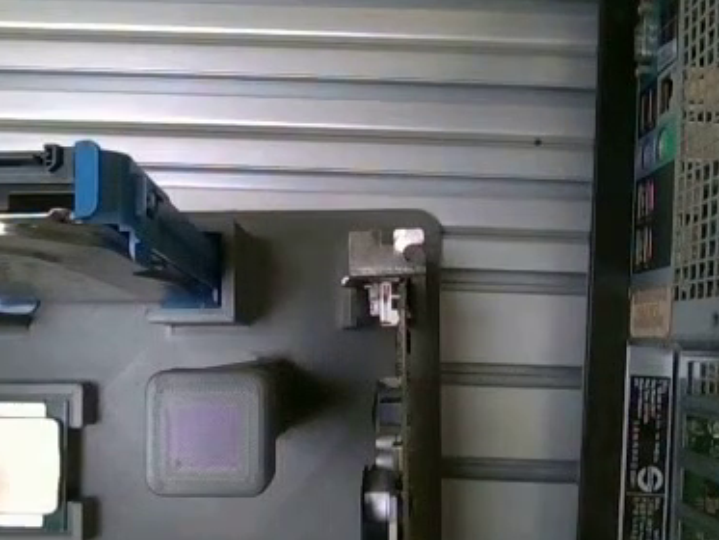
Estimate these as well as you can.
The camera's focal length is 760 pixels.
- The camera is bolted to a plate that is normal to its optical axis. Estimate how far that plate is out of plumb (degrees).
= 84
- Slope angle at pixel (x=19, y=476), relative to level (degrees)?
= 2
